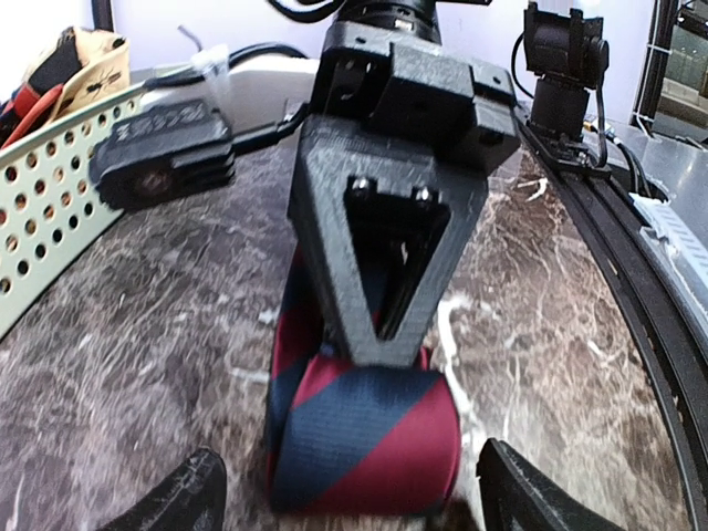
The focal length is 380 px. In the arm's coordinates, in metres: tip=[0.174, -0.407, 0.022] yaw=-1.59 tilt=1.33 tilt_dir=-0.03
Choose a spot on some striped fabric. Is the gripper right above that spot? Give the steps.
Striped fabric: at (365, 437)
Spot straight below the gripper: (353, 468)
Offset right in the image ~ 0.003 m
Offset up in the image ~ 0.002 m
Image right, in the arm's axes = (cos(yaw), sin(yaw)) = (cos(-1.59), sin(-1.59)) = (-0.019, -1.000)
Image up, in the arm's axes = (-sin(yaw), cos(yaw)) = (1.000, -0.019)
Move = offset right * image right + offset up * image up = 0.003 * (-0.019, -1.000) + 0.002 * (1.000, -0.019) = (0.002, -0.003) m
Goal = tip + move = (0.174, -0.407) + (0.002, -0.003) = (0.176, -0.410) m
Length of the move = sqrt(0.002**2 + (-0.003)**2) = 0.004 m
Lined up (within 0.02 m)? 0.004 < 0.02, so yes
